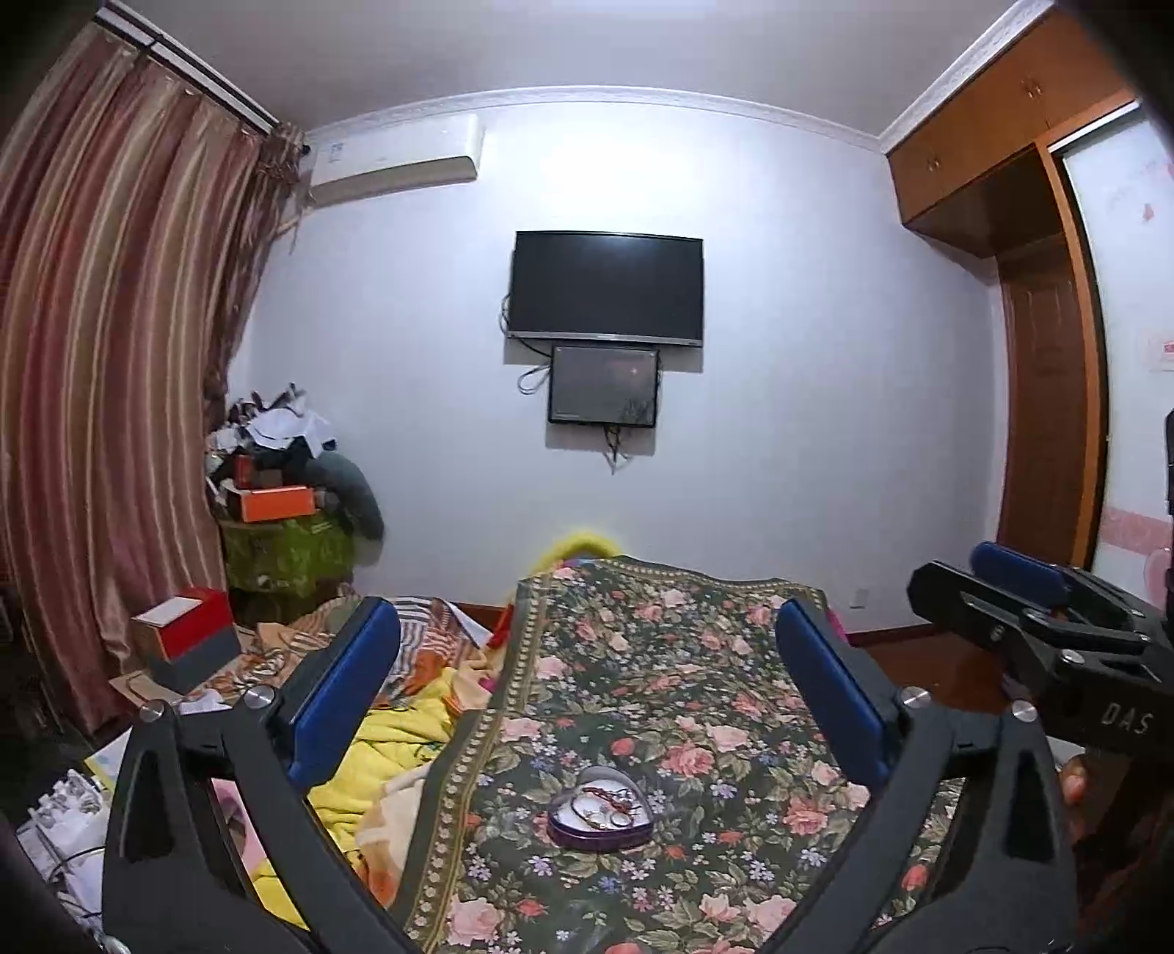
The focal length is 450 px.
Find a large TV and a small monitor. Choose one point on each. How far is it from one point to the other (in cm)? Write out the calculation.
Large TV: pixel (607, 287), depth ≈ 154.9 cm
Small monitor: pixel (604, 386), depth ≈ 157.4 cm
Offset across the image ≈ 37.1 cm
Depth offset = 157.4 − 154.9 = 2.5 cm
Distance = √(offset across the image² + depth offset²) = √(37.1² + 2.5²) = 37.2 cm
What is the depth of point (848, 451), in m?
1.64
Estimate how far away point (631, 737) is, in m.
0.45
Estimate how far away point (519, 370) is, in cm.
165.4
